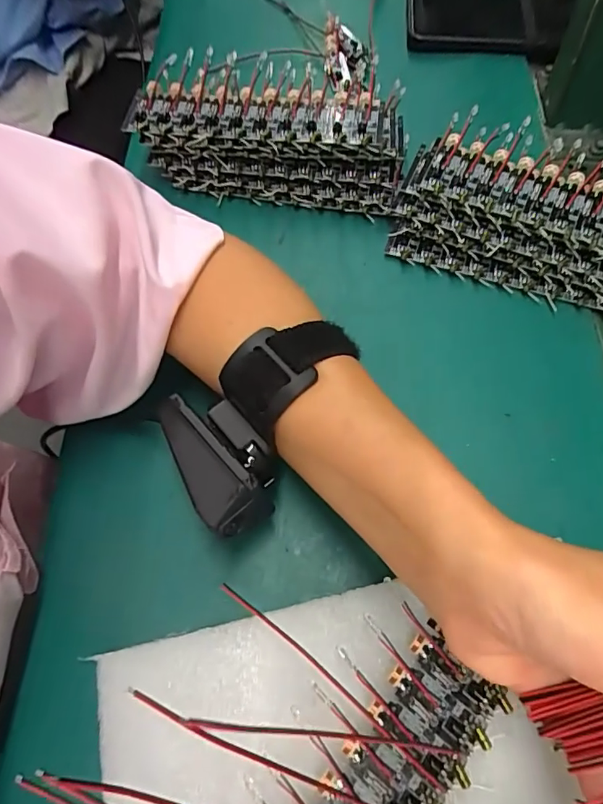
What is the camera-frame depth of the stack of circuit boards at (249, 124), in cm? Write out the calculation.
Edge pixels: (129, 117), (404, 147)
Real size across the line of sight ~ 18.9 cm
Apparent size = sqrt((404 - 129)**2 + (147 - 117)**2) = 277 px
Focal length ~ 490 px
Depth = focal length * real size / apparent size = 490 * 18.9 / 277 = 33.4 cm
